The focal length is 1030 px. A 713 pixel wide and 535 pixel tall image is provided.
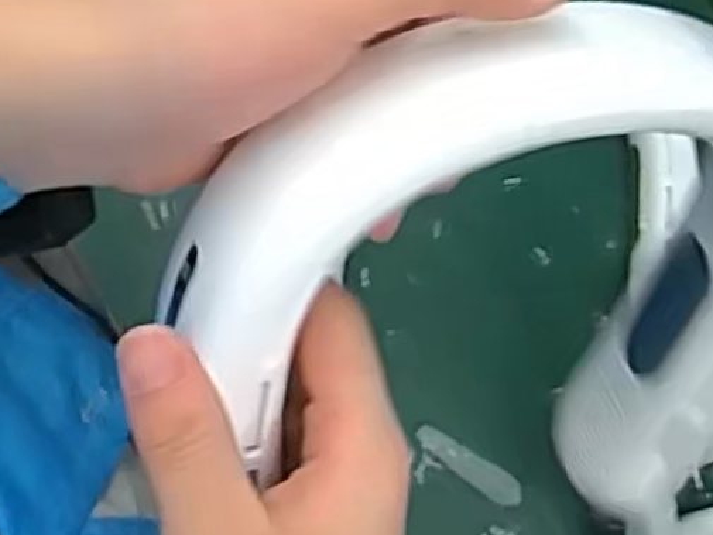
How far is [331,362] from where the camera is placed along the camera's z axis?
0.255 meters

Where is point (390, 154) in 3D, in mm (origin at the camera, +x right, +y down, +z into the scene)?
(7, -24, 219)

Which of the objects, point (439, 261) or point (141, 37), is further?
point (439, 261)

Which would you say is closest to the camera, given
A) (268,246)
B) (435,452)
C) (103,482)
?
(268,246)

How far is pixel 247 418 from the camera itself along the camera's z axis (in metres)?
0.246

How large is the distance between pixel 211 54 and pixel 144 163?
3.8 centimetres

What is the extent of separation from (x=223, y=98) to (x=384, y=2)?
1.47 inches

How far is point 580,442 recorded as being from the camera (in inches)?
14.70

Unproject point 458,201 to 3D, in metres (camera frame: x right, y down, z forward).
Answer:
(0.058, -0.037, 0.581)

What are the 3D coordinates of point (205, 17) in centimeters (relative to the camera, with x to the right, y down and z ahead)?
(-2.9, -4.8, 20.0)

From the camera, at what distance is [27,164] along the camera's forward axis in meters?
0.233

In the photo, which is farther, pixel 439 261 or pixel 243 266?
pixel 439 261

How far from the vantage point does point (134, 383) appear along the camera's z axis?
229 millimetres

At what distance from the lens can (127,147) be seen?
0.222 meters

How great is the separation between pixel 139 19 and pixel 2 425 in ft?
0.730

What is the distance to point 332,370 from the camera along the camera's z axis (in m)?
0.254

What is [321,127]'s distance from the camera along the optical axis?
8.73 inches

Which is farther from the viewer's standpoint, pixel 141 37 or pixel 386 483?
pixel 386 483

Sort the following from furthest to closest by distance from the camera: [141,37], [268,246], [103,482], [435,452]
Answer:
[435,452] > [103,482] > [268,246] > [141,37]

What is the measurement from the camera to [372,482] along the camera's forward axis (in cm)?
24.1

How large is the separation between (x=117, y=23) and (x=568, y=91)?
9.4 centimetres

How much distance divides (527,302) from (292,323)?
14.30 inches

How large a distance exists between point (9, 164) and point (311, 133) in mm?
69
